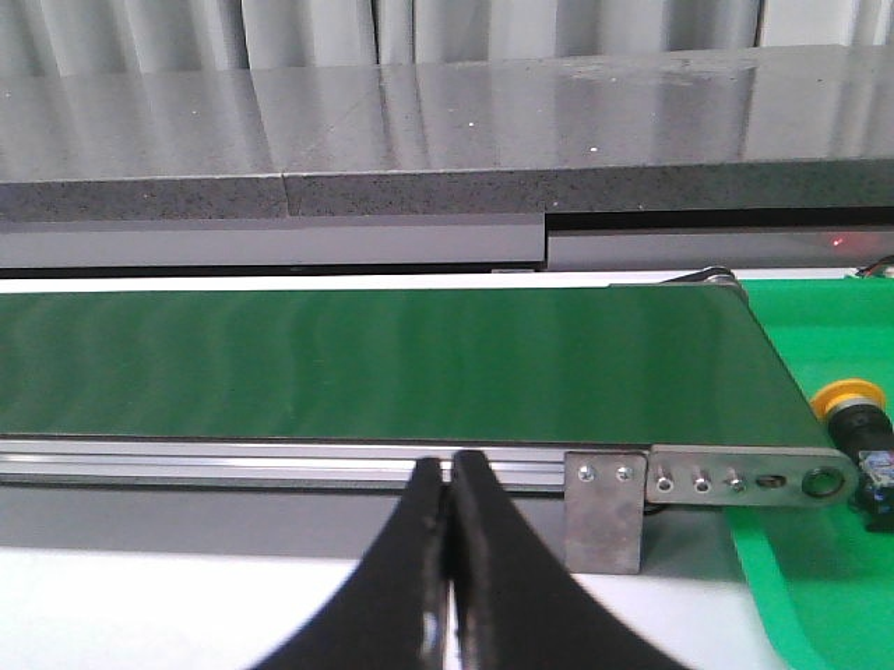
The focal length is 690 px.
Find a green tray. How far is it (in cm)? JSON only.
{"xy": [823, 560], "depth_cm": 31.1}
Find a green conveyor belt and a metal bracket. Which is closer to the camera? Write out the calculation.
Green conveyor belt: at (376, 362), depth ≈ 35.5 cm
Metal bracket: at (602, 511), depth ≈ 29.8 cm
Comparison: 29.8 < 35.5
Closer: metal bracket
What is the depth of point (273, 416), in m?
0.318
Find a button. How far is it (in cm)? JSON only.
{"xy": [855, 408], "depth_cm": 35.5}
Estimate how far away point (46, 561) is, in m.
0.341
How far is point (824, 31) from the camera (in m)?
1.055
